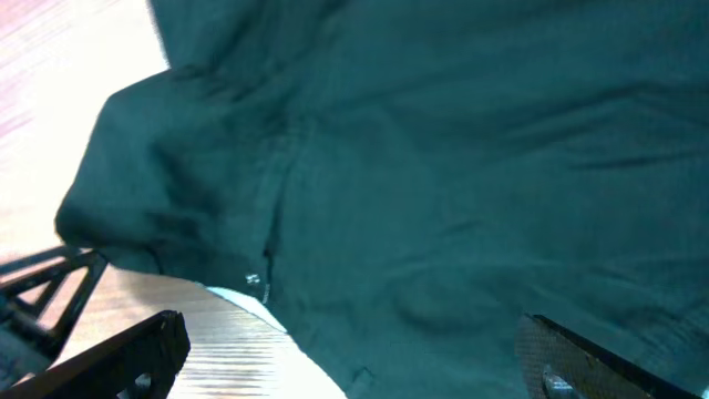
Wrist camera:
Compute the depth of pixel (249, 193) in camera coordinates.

Close to 32.2 cm.

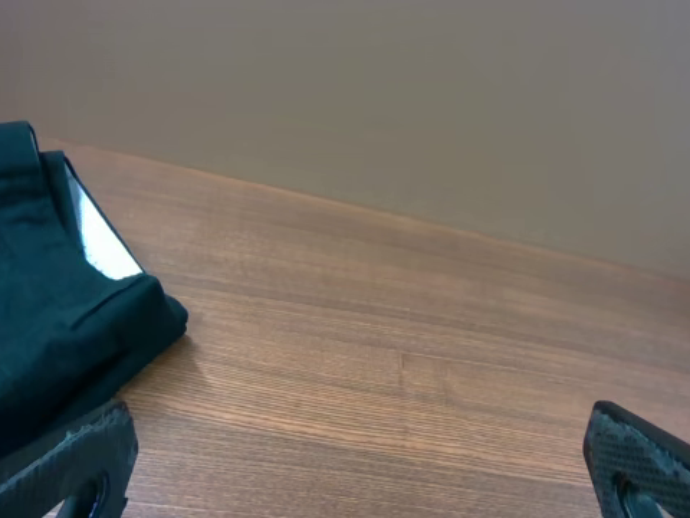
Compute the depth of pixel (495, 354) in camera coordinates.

Close to 41.3 cm.

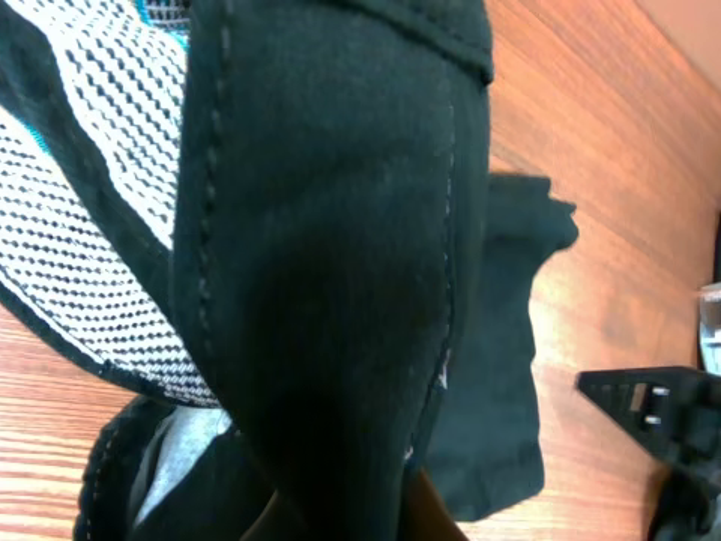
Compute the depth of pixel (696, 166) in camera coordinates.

Close to 57.4 cm.

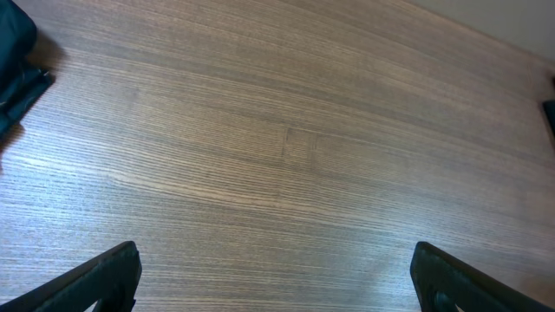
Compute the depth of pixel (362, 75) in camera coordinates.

Close to 38.8 cm.

